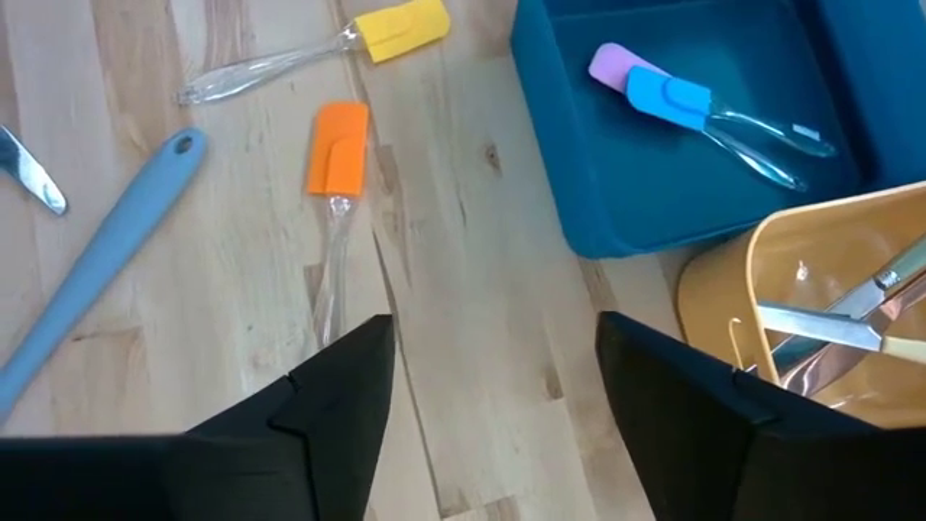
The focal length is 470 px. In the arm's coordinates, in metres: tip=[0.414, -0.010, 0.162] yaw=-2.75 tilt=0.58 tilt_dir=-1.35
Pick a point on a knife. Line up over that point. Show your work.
Knife: pixel (821, 326)
Spot straight below the gripper: (445, 351)
Offset right in the image ~ 0.220 m
Offset up in the image ~ 0.014 m
Image right, in the arm's axes = (cos(yaw), sin(yaw)) = (cos(-2.75), sin(-2.75)) = (-0.924, -0.382)
Image up, in the arm's axes = (-sin(yaw), cos(yaw)) = (0.382, -0.924)
Move = offset right * image right + offset up * image up = 0.220 * (-0.924, -0.382) + 0.014 * (0.382, -0.924) = (-0.198, -0.097) m
Target = tip + move = (0.414, -0.010) + (-0.198, -0.097) = (0.216, -0.107) m
Length of the move = sqrt((-0.198)**2 + (-0.097)**2) = 0.220 m
Already lined up (within 0.02 m)? 0.220 >= 0.02, so no
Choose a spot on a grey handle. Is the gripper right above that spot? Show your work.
Grey handle: pixel (152, 193)
Spot straight below the gripper: (445, 351)
Offset right in the image ~ -0.162 m
Offset up in the image ~ 0.082 m
Image right, in the arm's axes = (cos(yaw), sin(yaw)) = (cos(-2.75), sin(-2.75)) = (-0.924, -0.382)
Image up, in the arm's axes = (-sin(yaw), cos(yaw)) = (0.382, -0.924)
Move = offset right * image right + offset up * image up = -0.162 * (-0.924, -0.382) + 0.082 * (0.382, -0.924) = (0.181, -0.014) m
Target = tip + move = (0.414, -0.010) + (0.181, -0.014) = (0.595, -0.024) m
Length of the move = sqrt(0.181**2 + (-0.014)**2) = 0.182 m
Lined up (within 0.02 m)? 0.182 >= 0.02, so no
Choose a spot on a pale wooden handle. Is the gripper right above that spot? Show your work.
Pale wooden handle: pixel (905, 348)
Spot straight below the gripper: (445, 351)
Offset right in the image ~ 0.257 m
Offset up in the image ~ 0.001 m
Image right, in the arm's axes = (cos(yaw), sin(yaw)) = (cos(-2.75), sin(-2.75)) = (-0.924, -0.382)
Image up, in the arm's axes = (-sin(yaw), cos(yaw)) = (0.382, -0.924)
Move = offset right * image right + offset up * image up = 0.257 * (-0.924, -0.382) + 0.001 * (0.382, -0.924) = (-0.237, -0.099) m
Target = tip + move = (0.414, -0.010) + (-0.237, -0.099) = (0.177, -0.109) m
Length of the move = sqrt((-0.237)**2 + (-0.099)**2) = 0.257 m
Lined up (within 0.02 m)? 0.257 >= 0.02, so no
